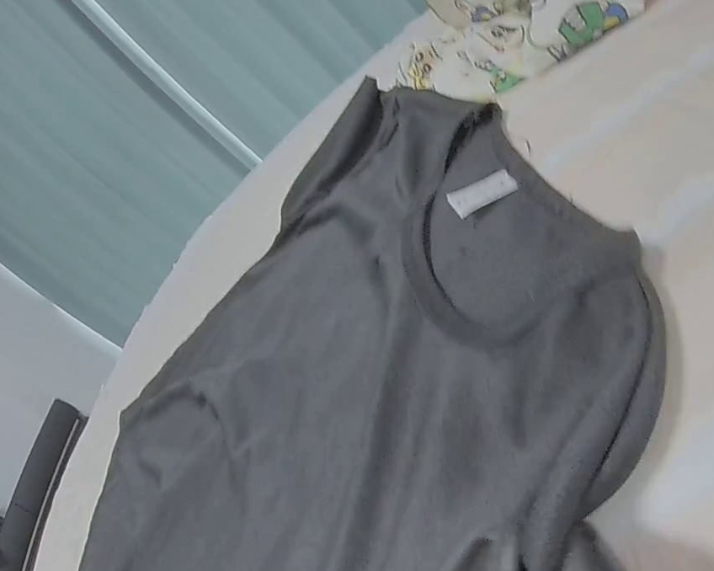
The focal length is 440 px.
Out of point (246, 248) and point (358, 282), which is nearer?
point (358, 282)

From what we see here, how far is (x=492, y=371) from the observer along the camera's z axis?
14.7 cm

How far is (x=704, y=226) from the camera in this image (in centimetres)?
9.8

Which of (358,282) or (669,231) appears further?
(358,282)

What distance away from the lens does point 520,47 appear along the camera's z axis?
25.8cm

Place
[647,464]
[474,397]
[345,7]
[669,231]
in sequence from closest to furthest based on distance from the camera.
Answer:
[647,464]
[669,231]
[474,397]
[345,7]

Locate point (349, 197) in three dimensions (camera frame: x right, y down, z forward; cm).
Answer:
(-0.7, -6.5, 33.5)

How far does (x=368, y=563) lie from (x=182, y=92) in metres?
1.90

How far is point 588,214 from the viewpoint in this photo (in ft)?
0.47

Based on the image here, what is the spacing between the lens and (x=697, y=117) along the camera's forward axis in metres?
0.12

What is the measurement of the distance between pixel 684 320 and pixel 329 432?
0.17 m

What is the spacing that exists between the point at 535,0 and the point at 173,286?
1117 mm

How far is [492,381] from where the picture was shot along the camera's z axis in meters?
0.14

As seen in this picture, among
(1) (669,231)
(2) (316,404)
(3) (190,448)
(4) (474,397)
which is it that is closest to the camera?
(1) (669,231)

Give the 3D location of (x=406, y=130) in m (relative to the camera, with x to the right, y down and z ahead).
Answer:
(0.033, -0.116, 0.325)

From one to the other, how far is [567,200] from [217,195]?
77.75 inches

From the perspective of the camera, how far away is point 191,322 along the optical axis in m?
0.63

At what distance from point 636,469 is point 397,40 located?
120.4 cm

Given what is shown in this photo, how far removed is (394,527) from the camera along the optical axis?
0.15m

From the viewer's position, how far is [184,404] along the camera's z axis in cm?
42.3

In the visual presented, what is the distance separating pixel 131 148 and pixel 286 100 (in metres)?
0.72

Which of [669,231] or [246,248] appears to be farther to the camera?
[246,248]

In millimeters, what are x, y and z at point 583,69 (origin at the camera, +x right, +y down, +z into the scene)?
(123, -130, 215)
